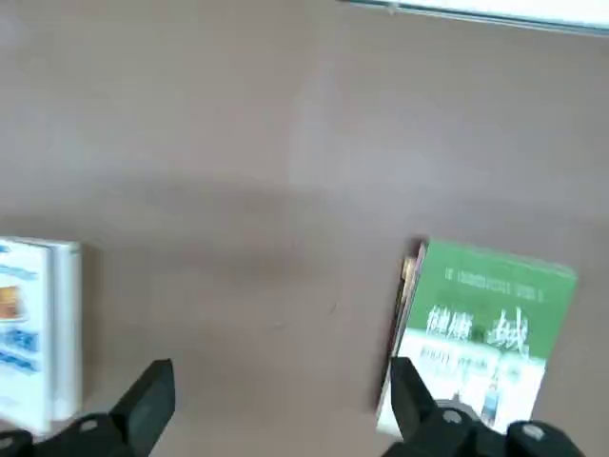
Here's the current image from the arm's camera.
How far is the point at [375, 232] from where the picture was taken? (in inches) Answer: 18.4 inches or so.
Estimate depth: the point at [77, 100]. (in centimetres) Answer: 47.3 centimetres from the camera.
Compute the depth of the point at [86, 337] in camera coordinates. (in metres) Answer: Somewhere near 0.506 metres.
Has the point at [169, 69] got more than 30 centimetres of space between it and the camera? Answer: yes
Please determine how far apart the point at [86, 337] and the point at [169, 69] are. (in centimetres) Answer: About 37.9 centimetres apart.
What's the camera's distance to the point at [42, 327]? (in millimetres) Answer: Maybe 471 millimetres.
